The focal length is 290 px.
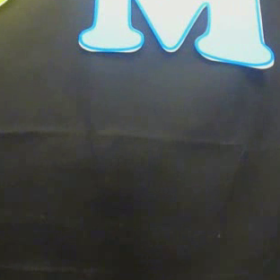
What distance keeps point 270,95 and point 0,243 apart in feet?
2.284

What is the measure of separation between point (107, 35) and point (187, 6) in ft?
0.555

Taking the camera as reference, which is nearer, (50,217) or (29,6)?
(29,6)

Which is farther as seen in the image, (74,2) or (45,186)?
(45,186)

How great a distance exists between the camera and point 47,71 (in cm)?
52.2

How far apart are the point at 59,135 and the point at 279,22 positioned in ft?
1.805

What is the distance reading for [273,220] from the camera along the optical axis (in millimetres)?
659

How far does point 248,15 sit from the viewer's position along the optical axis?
52.3 cm

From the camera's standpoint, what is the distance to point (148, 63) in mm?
536

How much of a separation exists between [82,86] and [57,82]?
0.047 metres

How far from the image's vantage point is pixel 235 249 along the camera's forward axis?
647 mm

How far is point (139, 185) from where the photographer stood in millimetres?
590

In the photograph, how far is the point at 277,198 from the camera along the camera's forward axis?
645 millimetres

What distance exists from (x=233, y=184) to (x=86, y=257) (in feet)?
1.228

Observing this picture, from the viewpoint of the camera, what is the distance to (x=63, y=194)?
58.0 cm

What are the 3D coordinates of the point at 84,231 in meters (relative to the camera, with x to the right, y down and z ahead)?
(-0.116, 0.224, 0.590)

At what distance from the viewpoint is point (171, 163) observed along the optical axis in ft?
1.924

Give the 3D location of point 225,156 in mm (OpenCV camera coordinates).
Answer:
(179, 32, 597)

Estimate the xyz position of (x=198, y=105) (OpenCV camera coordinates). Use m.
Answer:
(0.114, -0.080, 0.564)

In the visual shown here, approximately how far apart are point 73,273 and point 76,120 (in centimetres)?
38.9
